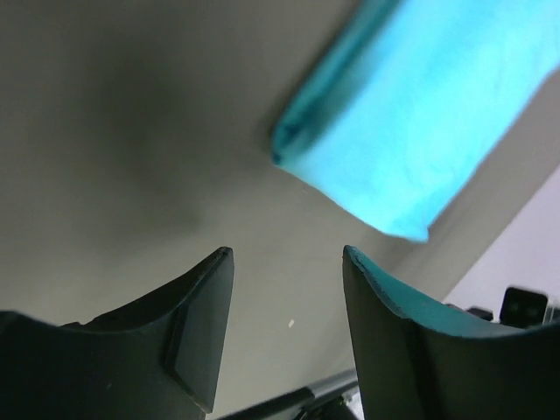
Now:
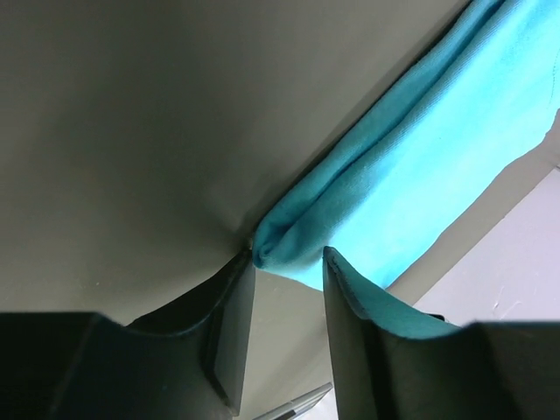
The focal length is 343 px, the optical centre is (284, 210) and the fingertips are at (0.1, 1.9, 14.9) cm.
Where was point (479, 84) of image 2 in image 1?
out of view
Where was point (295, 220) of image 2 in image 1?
[305, 119]
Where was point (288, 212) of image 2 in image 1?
[299, 111]
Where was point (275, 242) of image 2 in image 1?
[289, 142]
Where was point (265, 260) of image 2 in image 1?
[282, 155]
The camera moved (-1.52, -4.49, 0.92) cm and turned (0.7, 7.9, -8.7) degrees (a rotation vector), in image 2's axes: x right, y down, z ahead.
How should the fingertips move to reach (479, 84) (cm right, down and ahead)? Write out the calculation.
Match in image 1: out of view, so can't triangulate
Depth ≈ 15.2 cm
Right of the camera = (x - centre x) · depth / focal length = (479 - 284) · 15.2 / 343 = 8.6 cm
Down from the camera = (y - centre y) · depth / focal length = (84 - 210) · 15.2 / 343 = -5.6 cm
From the fingertips = (right, down, depth) - fingertips = (8.6, -5.6, 15.2) - (0.1, 1.9, 14.9) = (8.5, -7.5, 0.3) cm
Between the fingers? no
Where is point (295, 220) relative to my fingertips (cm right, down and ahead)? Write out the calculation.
Match in image 1: (305, 119)
Lens distortion: small
Corrected for the turn = (305, 119) rotated by (-0.7, -7.9, 8.7) degrees = (271, 124)
Shift in y = 124 - 220 = -96 px
Pixels from centre = 124 - 210 = -86 px
Depth = (focal length · move down - pixels from centre · move ahead) / shift = (343 · (-4.49) - (-86) · 0.92) / (-96) = (-1540.07 - (-79.12)) / (-96) = -1460.95 / (-96) = 15.2 cm
Right of the camera = (x - centre x) · depth / focal length = (295 - 284) · 15.2 / 343 = 0.5 cm
Down from the camera = (y - centre y) · depth / focal length = (220 - 210) · 15.2 / 343 = 0.4 cm
From the fingertips = (right, down, depth) - fingertips = (0.5, 0.4, 15.2) - (0.1, 1.9, 14.9) = (0.4, -1.5, 0.3) cm
Between the fingers? maybe
